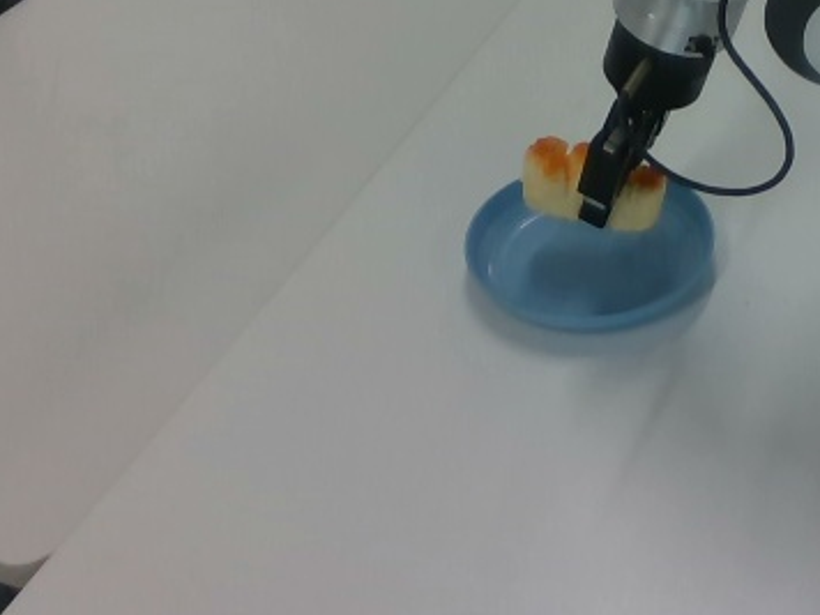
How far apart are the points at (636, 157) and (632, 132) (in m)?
0.033
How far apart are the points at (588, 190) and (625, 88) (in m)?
0.083
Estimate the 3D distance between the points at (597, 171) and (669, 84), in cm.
8.1
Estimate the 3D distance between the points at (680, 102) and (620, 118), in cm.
4.4
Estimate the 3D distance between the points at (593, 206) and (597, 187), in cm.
3.2
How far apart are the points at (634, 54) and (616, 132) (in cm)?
6.1
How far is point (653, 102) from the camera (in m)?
0.966
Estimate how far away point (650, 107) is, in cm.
96.9
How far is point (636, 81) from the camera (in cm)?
95.8
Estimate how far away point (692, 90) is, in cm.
97.2
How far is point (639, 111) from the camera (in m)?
0.973
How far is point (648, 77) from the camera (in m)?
0.954
